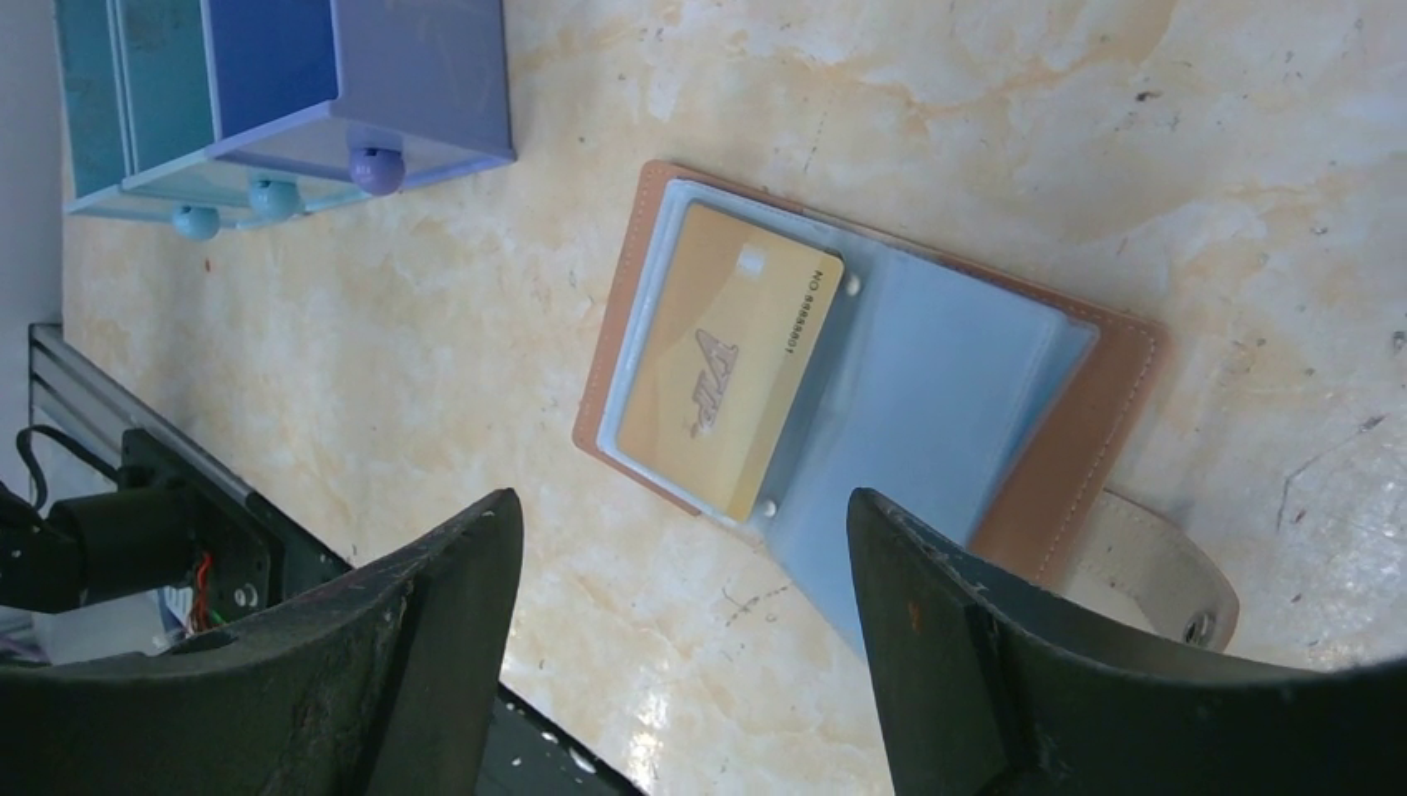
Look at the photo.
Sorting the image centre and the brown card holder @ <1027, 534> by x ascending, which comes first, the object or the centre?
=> the centre
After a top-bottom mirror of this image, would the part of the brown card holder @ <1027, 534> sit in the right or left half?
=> right
